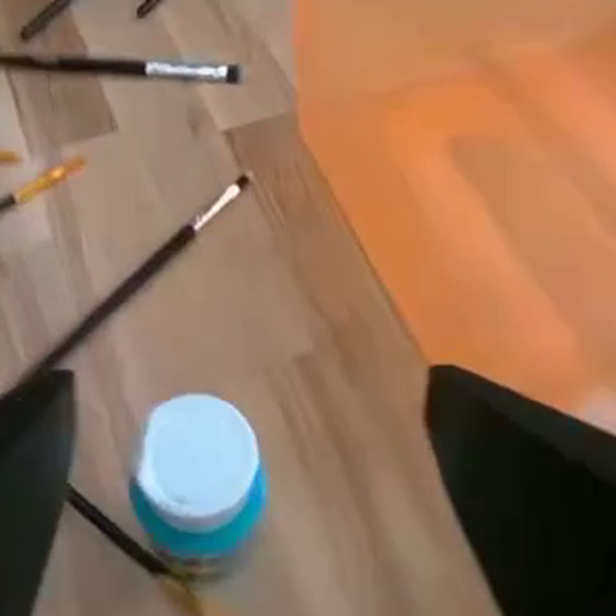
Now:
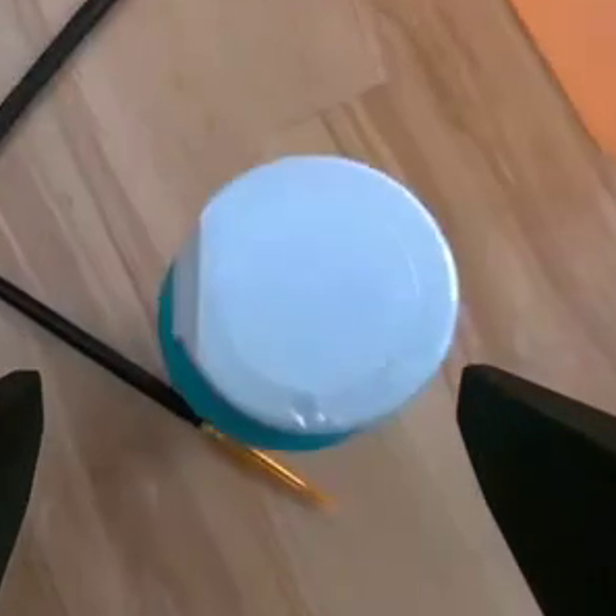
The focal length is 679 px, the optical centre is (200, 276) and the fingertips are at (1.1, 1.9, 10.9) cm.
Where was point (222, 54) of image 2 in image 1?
[205, 325]
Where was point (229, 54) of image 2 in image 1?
[209, 325]
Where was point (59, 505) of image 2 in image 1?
out of view
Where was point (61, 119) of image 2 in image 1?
[93, 357]
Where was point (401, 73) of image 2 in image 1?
[323, 348]
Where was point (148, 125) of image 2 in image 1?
[150, 366]
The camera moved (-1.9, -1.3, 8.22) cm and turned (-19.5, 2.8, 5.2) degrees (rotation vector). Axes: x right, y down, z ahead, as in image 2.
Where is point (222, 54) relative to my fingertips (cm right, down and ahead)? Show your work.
Match in image 1: (205, 325)
Lens distortion: small
Without the rotation = (205, 325) rotated by (19.5, -2.8, -5.2) degrees = (165, 90)
Shift in x = 165 - 222 = -57 px
Pixels from centre = 165 - 200 = -35 px
Depth = (focal length * move right - pixels from centre * move ahead) / shift = (679 * (-1.9) - (-35) * 8.22) / (-57) = (-1290.1 - (-287.7)) / (-57) = -1002.4 / (-57) = 17.6 cm
Right of the camera = (x - centre x) * depth / focal length = (222 - 200) * 17.6 / 679 = 0.6 cm
Down from the camera = (y - centre y) * depth / focal length = (54 - 276) * 17.6 / 679 = -5.8 cm
Offset = (right, down, depth) - fingertips = (0.6, -5.8, 17.6) - (1.1, 1.9, 10.9) = (-0.5, -7.7, 6.7) cm
If I closed now, would that point be between the fingertips? no
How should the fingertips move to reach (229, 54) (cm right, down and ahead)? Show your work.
Match in image 1: (209, 325)
Lens distortion: small
Without the rotation = (209, 325) rotated by (19.5, -2.8, -5.2) degrees = (169, 90)
Shift in x = 169 - 229 = -60 px
Pixels from centre = 169 - 200 = -31 px
Depth = (focal length * move right - pixels from centre * move ahead) / shift = (679 * (-1.9) - (-31) * 8.22) / (-60) = (-1290.1 - (-254.82)) / (-60) = -1035.28 / (-60) = 17.3 cm
Right of the camera = (x - centre x) * depth / focal length = (229 - 200) * 17.3 / 679 = 0.7 cm
Down from the camera = (y - centre y) * depth / focal length = (54 - 276) * 17.3 / 679 = -5.7 cm
Offset = (right, down, depth) - fingertips = (0.7, -5.7, 17.3) - (1.1, 1.9, 10.9) = (-0.4, -7.6, 6.4) cm
If I closed now, would that point be between the fingertips? no
